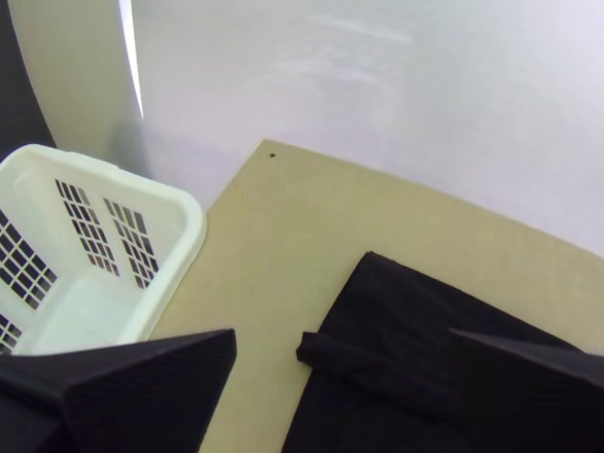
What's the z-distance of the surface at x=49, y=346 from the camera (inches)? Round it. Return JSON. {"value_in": 19}
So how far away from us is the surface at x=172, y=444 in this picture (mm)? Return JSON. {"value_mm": 68}
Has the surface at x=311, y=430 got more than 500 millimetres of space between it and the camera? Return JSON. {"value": false}
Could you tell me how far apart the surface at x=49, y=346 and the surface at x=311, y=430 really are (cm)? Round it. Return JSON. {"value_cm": 52}
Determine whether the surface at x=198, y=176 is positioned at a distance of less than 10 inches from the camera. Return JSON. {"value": false}
